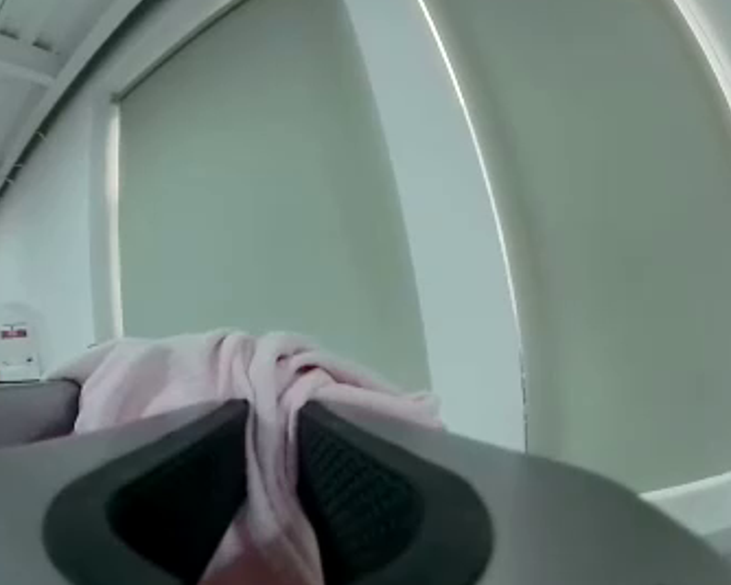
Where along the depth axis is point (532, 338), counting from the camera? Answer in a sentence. The camera sees point (532, 338) at a depth of 0.87 metres.
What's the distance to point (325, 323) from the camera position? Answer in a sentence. The picture puts point (325, 323) at a depth of 1.08 metres.
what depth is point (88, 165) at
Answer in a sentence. Seen from the camera, point (88, 165) lies at a depth of 1.35 metres.
